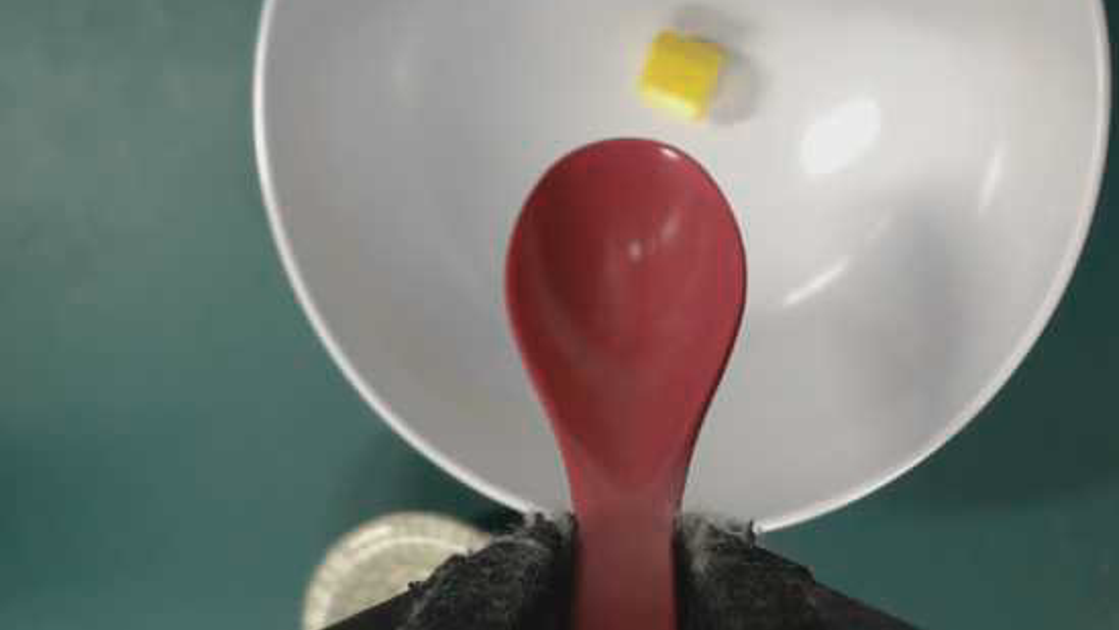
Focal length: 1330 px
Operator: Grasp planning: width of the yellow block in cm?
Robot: 1.6 centimetres
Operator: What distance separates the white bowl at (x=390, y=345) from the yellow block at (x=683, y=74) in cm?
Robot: 8.0 centimetres
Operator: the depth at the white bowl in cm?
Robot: 24.6 centimetres
